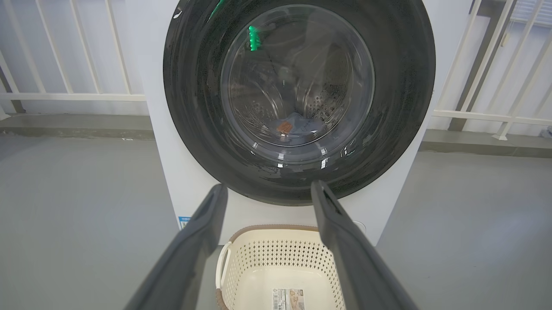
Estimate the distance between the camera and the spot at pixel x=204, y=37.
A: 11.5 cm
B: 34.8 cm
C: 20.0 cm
B
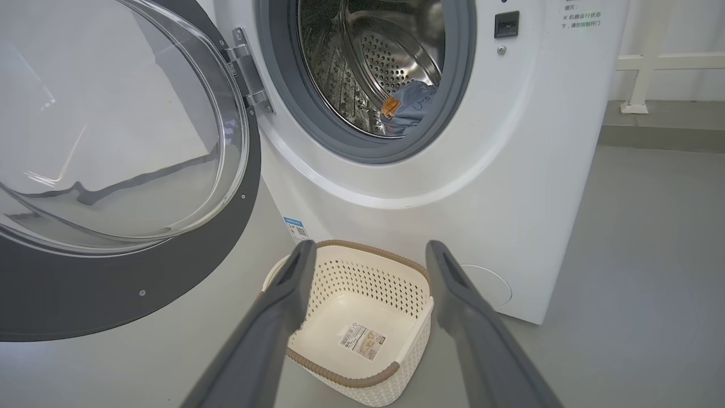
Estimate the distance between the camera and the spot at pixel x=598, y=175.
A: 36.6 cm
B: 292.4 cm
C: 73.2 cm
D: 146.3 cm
C
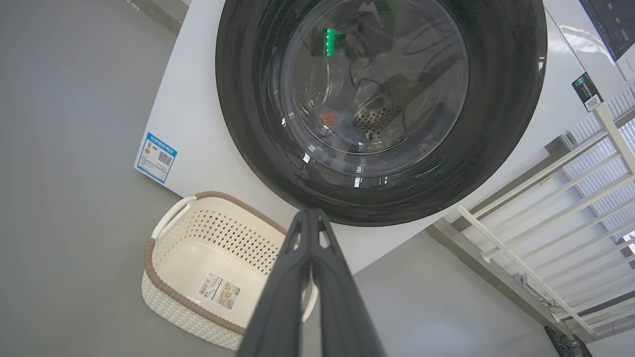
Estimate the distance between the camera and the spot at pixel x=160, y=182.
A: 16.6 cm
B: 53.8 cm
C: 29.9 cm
B
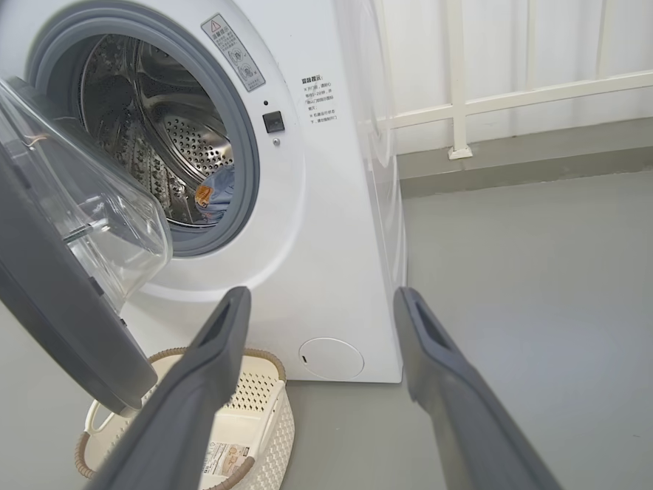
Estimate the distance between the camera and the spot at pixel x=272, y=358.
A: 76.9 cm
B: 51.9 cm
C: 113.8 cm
B
